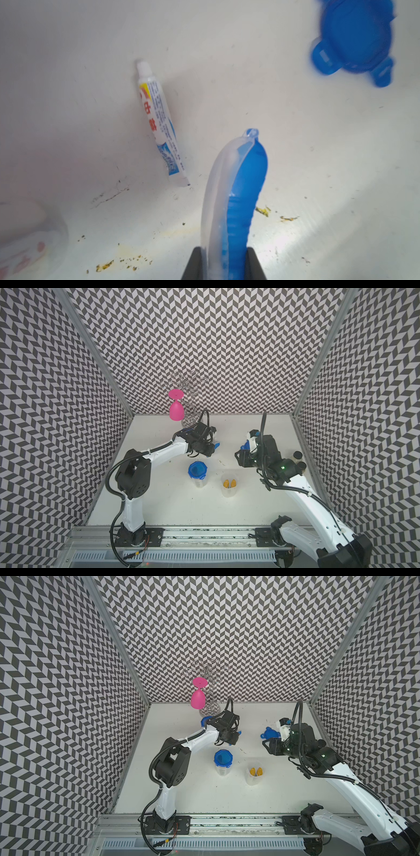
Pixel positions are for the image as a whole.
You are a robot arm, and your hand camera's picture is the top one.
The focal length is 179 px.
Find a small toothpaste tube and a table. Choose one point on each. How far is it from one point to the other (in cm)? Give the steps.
Small toothpaste tube: at (161, 122), depth ≈ 16.0 cm
Table: at (120, 261), depth ≈ 15.3 cm
Gap across the image ≈ 11.6 cm
Depth gap = 16.0 − 15.3 = 0.7 cm
Total distance = √(gap across the image² + depth gap²) = √(11.6² + 0.7²) = 11.6 cm
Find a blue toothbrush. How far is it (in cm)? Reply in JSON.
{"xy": [236, 190], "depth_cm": 8.6}
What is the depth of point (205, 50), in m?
0.172
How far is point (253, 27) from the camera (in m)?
0.181
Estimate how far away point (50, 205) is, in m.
0.146
